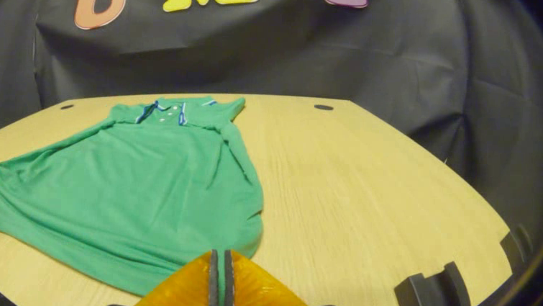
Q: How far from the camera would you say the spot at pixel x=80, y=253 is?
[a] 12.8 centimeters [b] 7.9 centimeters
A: [a]
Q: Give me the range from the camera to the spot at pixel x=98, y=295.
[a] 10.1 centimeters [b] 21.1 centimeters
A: [a]
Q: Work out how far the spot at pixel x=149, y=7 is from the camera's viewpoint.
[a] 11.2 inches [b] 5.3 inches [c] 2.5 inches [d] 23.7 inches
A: [d]
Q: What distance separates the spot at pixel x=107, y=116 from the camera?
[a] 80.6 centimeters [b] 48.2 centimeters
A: [b]
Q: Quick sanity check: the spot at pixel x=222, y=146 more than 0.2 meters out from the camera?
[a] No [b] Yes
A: [b]
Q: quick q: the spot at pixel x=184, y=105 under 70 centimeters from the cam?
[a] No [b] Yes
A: [b]
